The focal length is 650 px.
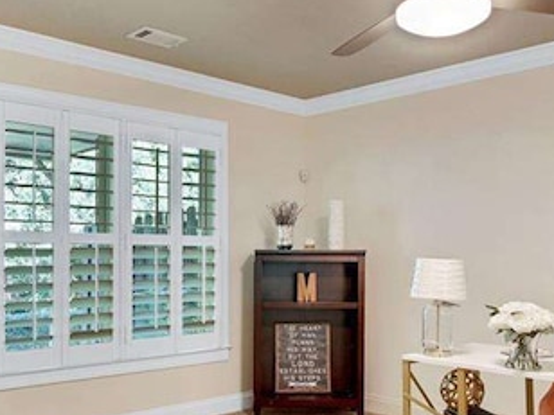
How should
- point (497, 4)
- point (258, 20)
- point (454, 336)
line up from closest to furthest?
point (497, 4) → point (258, 20) → point (454, 336)

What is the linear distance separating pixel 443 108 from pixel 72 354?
117 inches

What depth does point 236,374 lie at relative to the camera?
15.9 feet

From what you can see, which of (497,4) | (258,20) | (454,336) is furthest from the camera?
(454,336)

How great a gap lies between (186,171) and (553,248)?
245cm

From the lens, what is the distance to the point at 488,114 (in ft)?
14.5

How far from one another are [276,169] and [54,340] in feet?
7.40

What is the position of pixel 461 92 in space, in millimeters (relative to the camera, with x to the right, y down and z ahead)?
(1236, -766, 4545)

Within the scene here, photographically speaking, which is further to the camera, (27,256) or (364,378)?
(364,378)

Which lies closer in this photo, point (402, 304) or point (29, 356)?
point (29, 356)

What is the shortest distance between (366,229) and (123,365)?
2.09 meters

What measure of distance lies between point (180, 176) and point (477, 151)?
79.2 inches

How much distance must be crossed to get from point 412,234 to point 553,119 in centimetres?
118

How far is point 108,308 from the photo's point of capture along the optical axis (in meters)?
4.05

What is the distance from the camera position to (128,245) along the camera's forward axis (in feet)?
13.7

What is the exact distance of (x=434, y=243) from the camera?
4.61 m

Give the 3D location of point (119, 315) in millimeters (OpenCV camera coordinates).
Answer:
(-1022, 701, 4108)

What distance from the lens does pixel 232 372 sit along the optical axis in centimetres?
481

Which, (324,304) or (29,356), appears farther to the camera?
(324,304)

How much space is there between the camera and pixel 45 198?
12.4 feet

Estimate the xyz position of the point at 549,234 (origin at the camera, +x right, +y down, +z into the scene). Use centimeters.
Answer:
(165, 17, 407)

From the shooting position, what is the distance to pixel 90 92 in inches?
161

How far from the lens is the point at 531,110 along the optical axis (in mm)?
4216
